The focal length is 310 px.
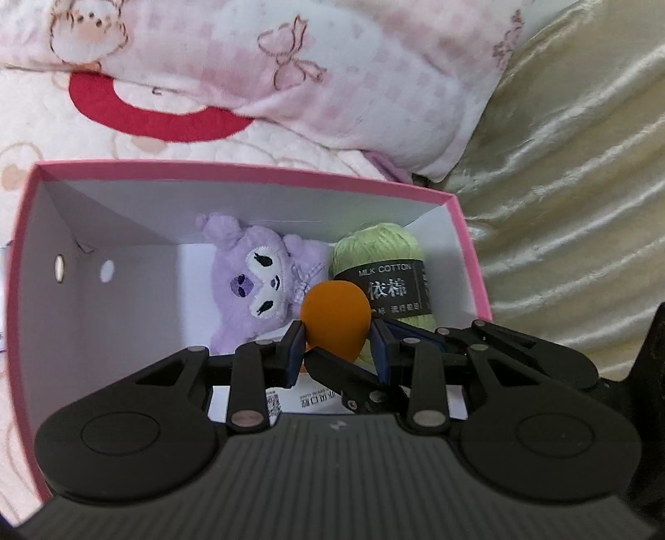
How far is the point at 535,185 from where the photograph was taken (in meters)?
0.530

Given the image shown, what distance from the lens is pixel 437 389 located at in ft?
0.229

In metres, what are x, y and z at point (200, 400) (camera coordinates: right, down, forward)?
(-0.037, 0.039, 0.072)

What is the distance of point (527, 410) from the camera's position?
0.180 feet

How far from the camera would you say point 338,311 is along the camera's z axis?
14.6 cm

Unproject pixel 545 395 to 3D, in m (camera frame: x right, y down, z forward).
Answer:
(0.051, 0.034, 0.058)

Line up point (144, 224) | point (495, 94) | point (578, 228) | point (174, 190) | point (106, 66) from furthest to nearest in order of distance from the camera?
point (495, 94)
point (578, 228)
point (106, 66)
point (144, 224)
point (174, 190)

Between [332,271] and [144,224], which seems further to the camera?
[332,271]

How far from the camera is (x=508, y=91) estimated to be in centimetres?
50.8

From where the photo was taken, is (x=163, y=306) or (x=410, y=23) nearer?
(x=163, y=306)

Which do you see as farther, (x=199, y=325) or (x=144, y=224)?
(x=199, y=325)

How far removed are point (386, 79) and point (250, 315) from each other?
24.5 cm

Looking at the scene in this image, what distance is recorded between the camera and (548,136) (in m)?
0.469

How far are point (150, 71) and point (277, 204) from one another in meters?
0.211

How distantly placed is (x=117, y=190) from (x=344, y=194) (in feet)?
0.449

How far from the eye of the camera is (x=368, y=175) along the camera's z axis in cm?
33.5

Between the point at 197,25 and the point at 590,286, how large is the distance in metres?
0.634

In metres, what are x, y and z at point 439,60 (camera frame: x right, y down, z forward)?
(0.106, -0.201, 0.261)

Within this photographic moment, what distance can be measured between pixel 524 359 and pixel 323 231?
16.6cm

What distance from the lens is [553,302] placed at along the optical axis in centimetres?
44.6

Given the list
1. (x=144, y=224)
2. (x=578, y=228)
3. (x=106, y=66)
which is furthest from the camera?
(x=578, y=228)

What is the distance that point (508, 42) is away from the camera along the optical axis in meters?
0.247

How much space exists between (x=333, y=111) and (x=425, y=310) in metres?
0.203
